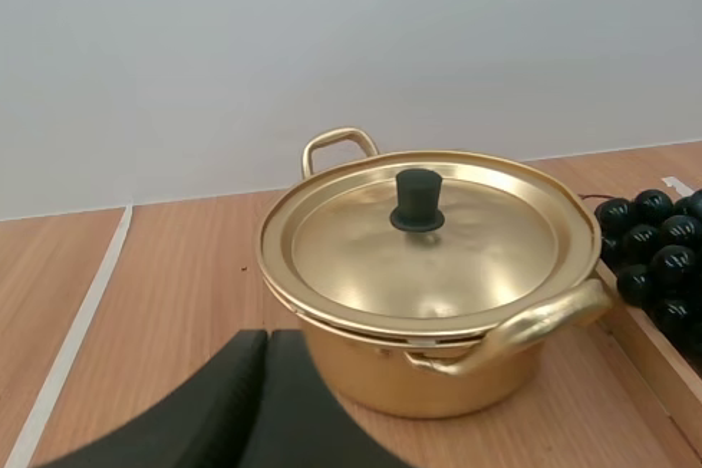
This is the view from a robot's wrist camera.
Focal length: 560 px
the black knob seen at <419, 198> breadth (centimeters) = 2.0
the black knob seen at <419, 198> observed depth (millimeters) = 271
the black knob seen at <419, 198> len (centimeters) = 3.2
